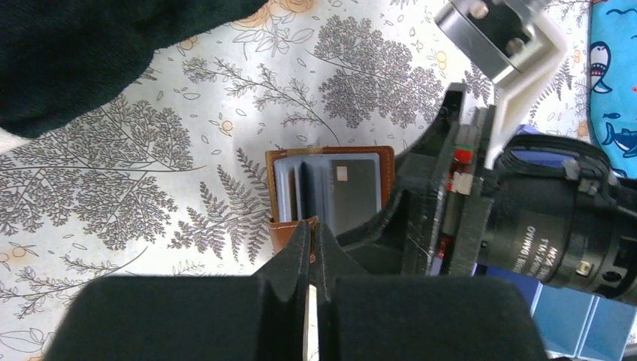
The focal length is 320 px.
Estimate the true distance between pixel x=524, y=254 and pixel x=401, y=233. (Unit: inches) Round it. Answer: 2 inches.
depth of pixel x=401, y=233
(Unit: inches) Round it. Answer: 5 inches.
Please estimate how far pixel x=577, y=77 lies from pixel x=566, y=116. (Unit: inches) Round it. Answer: 2 inches.
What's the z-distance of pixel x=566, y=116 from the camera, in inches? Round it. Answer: 14 inches.
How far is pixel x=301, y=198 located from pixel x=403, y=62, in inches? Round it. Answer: 7 inches.
